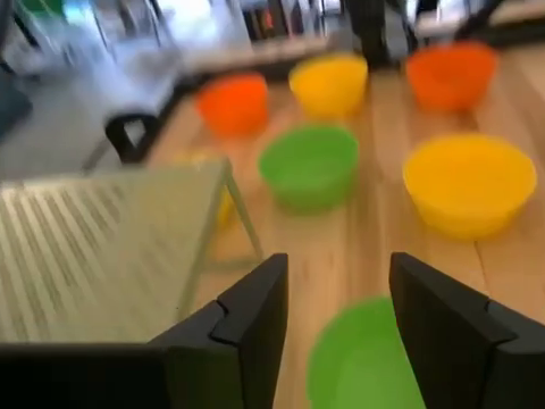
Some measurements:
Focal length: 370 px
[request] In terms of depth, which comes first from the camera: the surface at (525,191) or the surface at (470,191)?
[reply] surface at (525,191)
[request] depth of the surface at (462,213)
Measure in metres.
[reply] 0.306
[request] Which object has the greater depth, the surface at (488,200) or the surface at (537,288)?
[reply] surface at (488,200)
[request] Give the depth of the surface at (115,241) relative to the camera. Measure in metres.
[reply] 0.254
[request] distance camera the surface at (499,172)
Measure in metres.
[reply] 0.359
